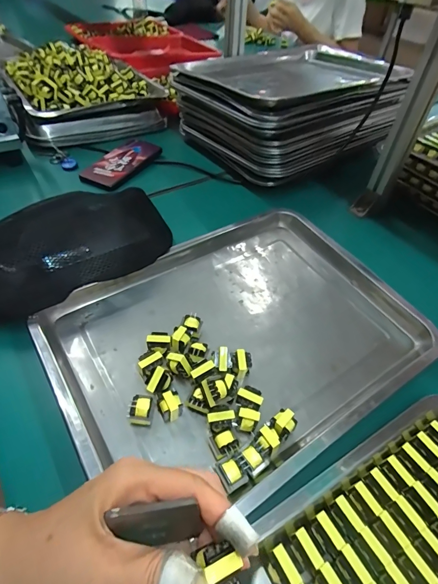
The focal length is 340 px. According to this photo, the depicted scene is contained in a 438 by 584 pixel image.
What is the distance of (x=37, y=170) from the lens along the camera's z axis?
2.060ft

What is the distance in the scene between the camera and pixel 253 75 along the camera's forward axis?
2.386 feet

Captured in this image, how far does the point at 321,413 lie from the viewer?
0.336 metres

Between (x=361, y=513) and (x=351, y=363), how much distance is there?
15.1 centimetres

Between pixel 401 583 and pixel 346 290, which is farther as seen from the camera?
pixel 346 290

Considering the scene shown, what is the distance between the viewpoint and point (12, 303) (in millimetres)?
353

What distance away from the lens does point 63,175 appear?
61.2 centimetres

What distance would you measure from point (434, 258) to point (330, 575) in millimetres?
507

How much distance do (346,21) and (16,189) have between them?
1.413 m

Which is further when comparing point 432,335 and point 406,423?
point 432,335

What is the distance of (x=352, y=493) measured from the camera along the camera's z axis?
0.907ft

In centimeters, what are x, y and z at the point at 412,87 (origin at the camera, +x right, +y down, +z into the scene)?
(25.8, -27.3, 45.6)

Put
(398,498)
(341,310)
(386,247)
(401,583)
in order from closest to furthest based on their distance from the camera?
(401,583) < (398,498) < (341,310) < (386,247)

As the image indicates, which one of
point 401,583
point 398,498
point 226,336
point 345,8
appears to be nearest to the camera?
point 401,583

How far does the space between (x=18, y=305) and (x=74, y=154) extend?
0.439 metres

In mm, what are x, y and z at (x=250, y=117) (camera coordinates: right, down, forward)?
(47, -262, 512)

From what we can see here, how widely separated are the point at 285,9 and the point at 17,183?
47.07 inches

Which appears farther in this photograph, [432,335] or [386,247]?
[386,247]

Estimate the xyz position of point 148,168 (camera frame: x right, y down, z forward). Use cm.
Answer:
(-13.0, -22.8, 62.9)

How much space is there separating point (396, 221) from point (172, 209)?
0.380m

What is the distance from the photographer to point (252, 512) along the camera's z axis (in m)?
0.258

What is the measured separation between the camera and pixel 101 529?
7.06 inches

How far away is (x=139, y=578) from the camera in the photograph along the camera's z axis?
0.169 m
